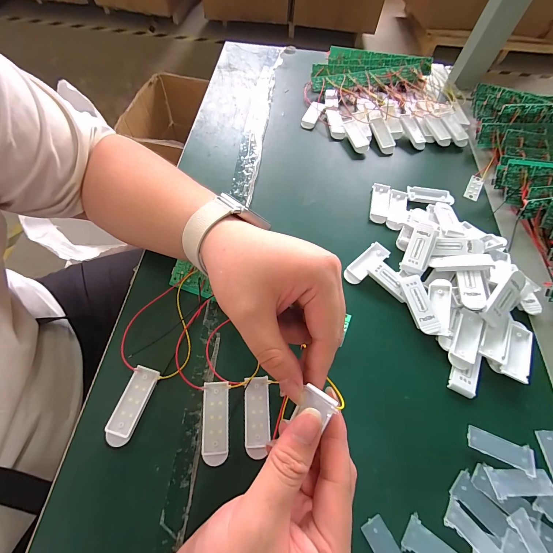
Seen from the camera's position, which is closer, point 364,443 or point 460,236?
point 364,443

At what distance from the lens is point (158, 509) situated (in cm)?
20.3

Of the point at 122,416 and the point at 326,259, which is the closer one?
the point at 326,259

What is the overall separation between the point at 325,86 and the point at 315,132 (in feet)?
0.307

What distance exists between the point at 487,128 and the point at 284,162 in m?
0.286

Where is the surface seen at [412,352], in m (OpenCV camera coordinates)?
(0.126, 0.070, 0.266)

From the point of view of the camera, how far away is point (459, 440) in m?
0.231

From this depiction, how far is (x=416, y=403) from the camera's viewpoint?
244 mm

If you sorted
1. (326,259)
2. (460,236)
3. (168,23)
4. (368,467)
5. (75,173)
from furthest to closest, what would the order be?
(168,23)
(460,236)
(75,173)
(368,467)
(326,259)

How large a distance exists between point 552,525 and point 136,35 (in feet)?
9.634

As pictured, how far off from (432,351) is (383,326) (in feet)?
0.157

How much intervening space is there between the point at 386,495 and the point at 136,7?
112.75 inches

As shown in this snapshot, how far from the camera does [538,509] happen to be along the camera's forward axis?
209 millimetres

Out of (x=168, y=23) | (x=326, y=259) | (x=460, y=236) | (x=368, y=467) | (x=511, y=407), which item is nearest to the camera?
(x=326, y=259)

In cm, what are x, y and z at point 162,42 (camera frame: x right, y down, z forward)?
(-82.7, -169.0, 207.6)

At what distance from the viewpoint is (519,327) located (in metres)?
0.270

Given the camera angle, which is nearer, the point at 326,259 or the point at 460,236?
the point at 326,259

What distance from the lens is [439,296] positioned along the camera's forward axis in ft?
0.920

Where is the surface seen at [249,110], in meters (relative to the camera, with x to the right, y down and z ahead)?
(-0.041, -0.248, 0.427)

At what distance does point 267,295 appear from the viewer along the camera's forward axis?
6.60 inches

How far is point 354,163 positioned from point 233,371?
30.9cm

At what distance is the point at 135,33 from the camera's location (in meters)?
2.062

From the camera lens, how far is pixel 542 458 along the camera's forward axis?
0.226m
